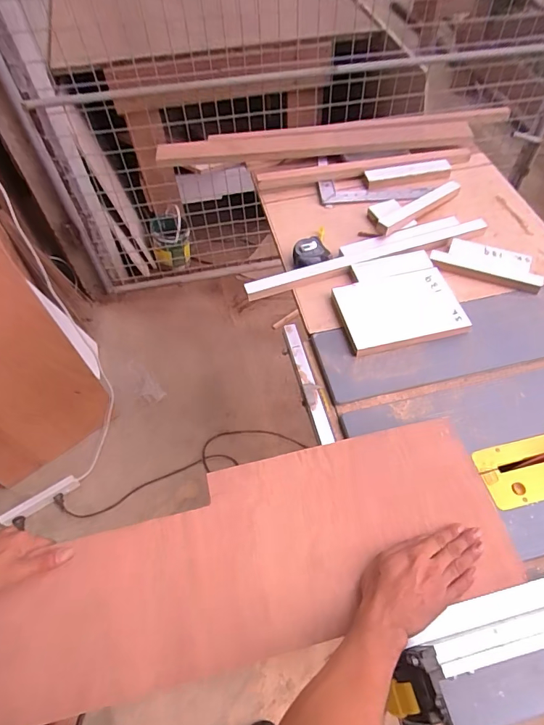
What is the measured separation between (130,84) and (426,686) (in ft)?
4.893

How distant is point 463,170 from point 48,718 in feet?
4.064

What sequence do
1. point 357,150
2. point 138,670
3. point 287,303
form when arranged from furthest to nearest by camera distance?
point 287,303 → point 357,150 → point 138,670

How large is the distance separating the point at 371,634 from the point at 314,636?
9.6 centimetres

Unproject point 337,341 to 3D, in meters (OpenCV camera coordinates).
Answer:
(0.119, -0.032, 0.745)

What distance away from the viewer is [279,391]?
65.63 inches

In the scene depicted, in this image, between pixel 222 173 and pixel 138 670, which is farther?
pixel 222 173

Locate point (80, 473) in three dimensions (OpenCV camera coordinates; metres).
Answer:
(-0.623, 0.376, 1.374)

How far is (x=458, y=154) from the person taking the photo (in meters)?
1.038

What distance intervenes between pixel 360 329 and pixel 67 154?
1.202 meters

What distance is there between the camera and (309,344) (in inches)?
30.03

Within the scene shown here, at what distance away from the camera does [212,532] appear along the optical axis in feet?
1.763

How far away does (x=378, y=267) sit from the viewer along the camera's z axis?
0.825 metres

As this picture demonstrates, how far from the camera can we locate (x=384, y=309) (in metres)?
0.760

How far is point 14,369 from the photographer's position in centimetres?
115.8

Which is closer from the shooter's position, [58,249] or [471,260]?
[471,260]

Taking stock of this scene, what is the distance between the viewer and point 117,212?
161.3 cm

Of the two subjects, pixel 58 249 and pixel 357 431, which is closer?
pixel 357 431

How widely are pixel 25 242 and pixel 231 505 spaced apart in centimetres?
132.1

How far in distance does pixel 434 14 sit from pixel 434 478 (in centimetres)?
150.6

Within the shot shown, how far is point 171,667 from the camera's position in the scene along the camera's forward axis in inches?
17.77

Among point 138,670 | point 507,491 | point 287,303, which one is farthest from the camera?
point 287,303

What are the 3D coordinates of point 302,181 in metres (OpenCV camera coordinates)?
(0.073, -0.398, 1.005)
